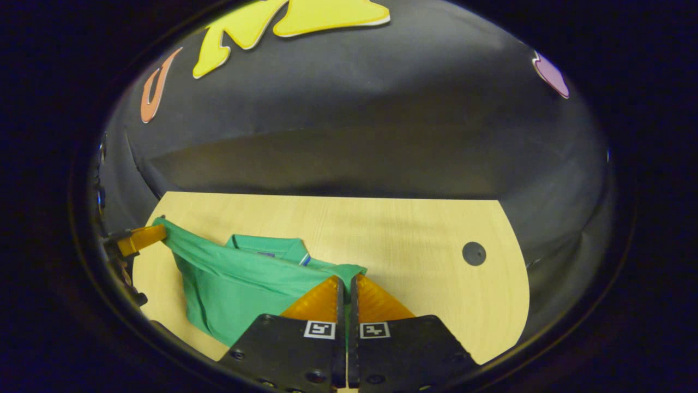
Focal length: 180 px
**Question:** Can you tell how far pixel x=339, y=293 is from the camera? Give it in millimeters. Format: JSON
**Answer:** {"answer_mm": 111}

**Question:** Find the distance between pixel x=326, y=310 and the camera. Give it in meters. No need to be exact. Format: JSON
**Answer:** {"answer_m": 0.09}

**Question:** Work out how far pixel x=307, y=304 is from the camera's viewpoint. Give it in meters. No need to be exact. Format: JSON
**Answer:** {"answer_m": 0.10}

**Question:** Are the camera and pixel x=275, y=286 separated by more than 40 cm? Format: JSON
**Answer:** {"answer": false}

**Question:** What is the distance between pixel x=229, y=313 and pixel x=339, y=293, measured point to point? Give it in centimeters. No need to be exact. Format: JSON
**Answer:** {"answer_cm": 19}

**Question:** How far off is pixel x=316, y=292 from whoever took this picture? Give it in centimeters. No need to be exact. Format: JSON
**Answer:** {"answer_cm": 11}

